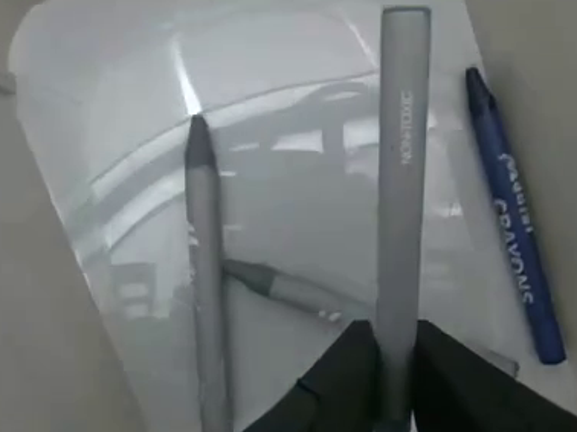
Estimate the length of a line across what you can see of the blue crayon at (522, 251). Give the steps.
True size ≈ 8.7 cm
Endpoints: (473, 67), (553, 363)
Size in the image = √((553 − 473)² + (363 − 67)²) = 307 px
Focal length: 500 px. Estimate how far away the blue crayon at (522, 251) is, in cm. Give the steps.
Depth = focal length × true size ÷ size in the image = 500 × 8.7 ÷ 307 = 14.2 cm
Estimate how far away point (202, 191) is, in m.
0.129
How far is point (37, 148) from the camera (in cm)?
12.4
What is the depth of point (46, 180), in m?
0.125
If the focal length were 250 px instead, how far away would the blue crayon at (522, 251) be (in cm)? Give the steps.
Depth = focal length × true size ÷ size in the image = 250 × 8.7 ÷ 307 = 7.1 cm
